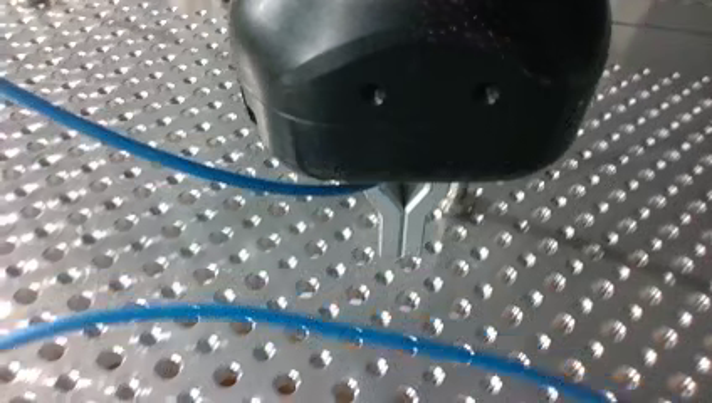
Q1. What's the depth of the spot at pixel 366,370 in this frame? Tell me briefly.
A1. 180 millimeters, roughly.

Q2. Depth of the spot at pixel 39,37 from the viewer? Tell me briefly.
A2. Somewhere near 309 millimeters.

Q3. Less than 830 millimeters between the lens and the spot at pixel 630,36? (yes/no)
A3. yes

